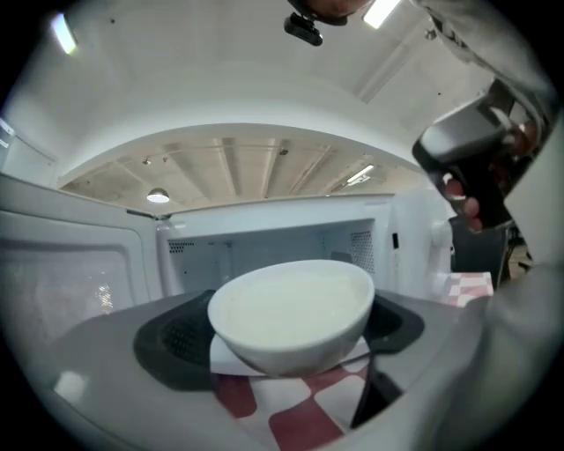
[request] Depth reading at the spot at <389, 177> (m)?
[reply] around 3.87 m
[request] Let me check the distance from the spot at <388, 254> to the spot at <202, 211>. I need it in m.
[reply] around 0.24 m
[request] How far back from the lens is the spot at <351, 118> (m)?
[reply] around 1.50 m
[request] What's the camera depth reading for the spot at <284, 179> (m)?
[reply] around 5.05 m
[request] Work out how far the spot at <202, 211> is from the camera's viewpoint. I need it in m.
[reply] around 0.15 m
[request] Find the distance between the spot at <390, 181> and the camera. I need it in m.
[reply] around 3.88 m
